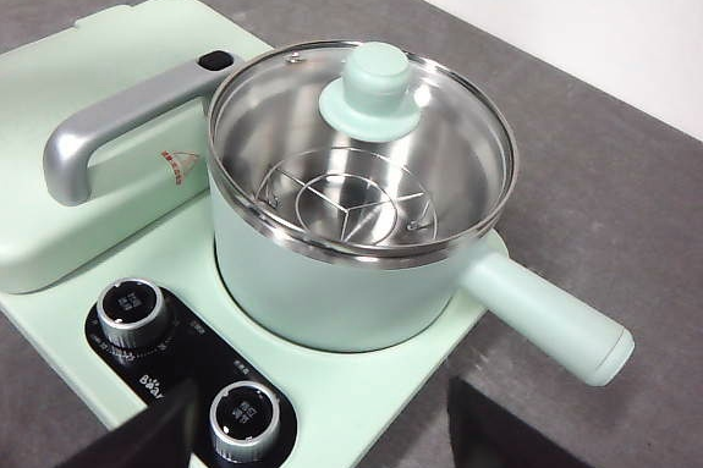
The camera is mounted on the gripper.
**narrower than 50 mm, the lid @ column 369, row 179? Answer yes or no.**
No

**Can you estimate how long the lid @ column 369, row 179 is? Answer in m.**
0.154 m

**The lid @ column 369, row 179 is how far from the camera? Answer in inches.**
13.4 in

